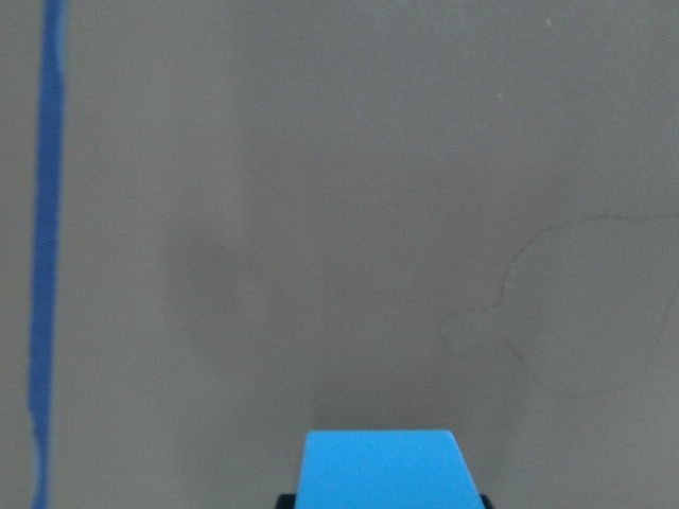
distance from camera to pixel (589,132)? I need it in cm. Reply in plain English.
The depth of pixel (589,132) is 17.4 centimetres.
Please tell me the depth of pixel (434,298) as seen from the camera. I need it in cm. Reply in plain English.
Pixel (434,298) sits 18.5 centimetres from the camera.
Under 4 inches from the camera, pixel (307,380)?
no
